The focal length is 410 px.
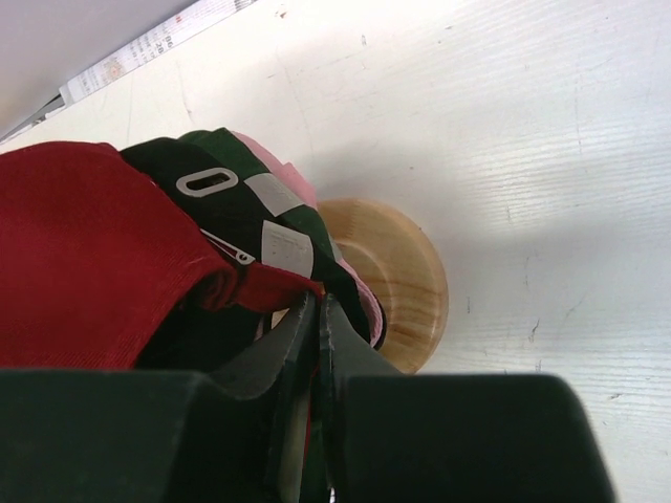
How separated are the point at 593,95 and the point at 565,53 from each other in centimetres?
3.1

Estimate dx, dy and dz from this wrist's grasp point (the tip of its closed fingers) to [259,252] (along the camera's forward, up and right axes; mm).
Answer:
(3, 19, -22)

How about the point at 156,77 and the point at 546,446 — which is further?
the point at 156,77

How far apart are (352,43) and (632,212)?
22.5 centimetres

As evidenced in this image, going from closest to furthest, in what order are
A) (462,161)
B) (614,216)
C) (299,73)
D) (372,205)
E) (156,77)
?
(614,216), (462,161), (372,205), (299,73), (156,77)

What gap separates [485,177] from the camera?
27.7 cm

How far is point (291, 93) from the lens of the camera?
0.345m

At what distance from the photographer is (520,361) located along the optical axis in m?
0.281

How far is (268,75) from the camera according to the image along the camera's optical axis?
0.354 meters

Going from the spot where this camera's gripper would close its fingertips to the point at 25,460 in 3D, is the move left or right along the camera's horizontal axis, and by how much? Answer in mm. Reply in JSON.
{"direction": "left", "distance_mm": 16}

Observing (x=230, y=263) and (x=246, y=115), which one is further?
(x=246, y=115)

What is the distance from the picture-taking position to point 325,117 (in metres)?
0.332

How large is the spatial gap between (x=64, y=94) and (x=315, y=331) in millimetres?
592

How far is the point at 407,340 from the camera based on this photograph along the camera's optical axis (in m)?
0.302

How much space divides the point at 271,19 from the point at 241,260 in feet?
0.947

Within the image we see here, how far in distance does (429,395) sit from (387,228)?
0.278 meters

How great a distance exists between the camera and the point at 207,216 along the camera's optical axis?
6.20 inches

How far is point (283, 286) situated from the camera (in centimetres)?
14.8

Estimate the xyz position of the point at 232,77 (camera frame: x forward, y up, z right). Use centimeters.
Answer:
(37.4, 16.6, -9.5)

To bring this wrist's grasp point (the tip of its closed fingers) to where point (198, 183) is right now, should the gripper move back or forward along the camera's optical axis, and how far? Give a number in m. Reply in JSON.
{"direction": "forward", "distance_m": 0.020}

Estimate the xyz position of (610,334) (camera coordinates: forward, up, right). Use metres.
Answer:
(0.252, -0.048, 0.171)

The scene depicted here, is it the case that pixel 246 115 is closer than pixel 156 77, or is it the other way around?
pixel 246 115

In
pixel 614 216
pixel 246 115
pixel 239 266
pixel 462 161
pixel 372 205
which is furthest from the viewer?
pixel 246 115

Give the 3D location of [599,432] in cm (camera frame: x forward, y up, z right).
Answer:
(26.2, -11.3, 17.0)

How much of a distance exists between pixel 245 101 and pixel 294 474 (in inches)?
13.89

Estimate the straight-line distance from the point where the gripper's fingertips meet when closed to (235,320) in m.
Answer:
0.032

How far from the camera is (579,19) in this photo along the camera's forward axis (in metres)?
0.240
